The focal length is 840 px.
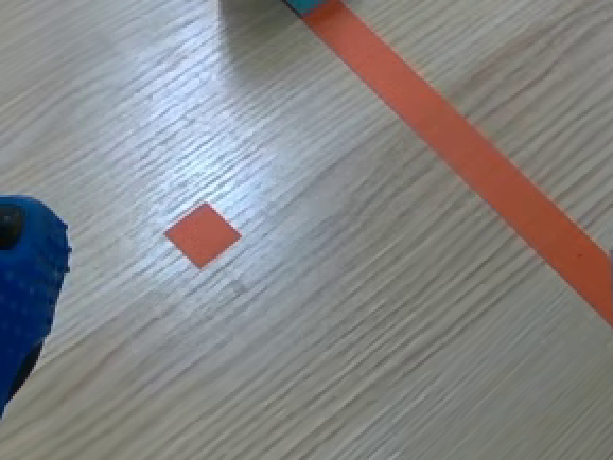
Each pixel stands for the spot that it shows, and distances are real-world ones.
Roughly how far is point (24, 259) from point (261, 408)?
0.182 meters

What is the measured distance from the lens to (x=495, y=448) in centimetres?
27.6

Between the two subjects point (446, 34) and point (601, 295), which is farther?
point (446, 34)

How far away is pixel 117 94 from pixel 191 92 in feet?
0.095

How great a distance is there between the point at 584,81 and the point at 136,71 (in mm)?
179

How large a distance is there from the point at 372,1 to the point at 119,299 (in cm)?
16.3

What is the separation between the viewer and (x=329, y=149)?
0.318 meters

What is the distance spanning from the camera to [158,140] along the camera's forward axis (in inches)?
12.38

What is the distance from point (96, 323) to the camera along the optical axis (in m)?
0.284

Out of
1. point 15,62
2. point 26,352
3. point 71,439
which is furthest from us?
point 15,62

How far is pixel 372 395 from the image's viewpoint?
0.921 ft

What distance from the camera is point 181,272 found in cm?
29.4

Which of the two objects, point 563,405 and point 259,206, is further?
point 259,206

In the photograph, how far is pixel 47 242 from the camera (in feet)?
0.364

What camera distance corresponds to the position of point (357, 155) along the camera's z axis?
31.7cm

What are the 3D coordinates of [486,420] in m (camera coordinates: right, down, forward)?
(0.059, 0.063, 0.280)

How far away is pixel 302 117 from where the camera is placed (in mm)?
322

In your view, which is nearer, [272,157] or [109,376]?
[109,376]

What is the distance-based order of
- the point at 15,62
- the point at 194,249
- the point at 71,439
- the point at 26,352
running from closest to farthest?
the point at 26,352 → the point at 71,439 → the point at 194,249 → the point at 15,62

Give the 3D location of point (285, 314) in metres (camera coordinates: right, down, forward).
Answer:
(-0.008, 0.029, 0.290)

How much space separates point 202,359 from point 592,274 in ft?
0.466

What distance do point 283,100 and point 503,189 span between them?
3.57 inches

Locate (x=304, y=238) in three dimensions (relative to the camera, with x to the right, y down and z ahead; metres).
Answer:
(-0.001, 0.003, 0.302)
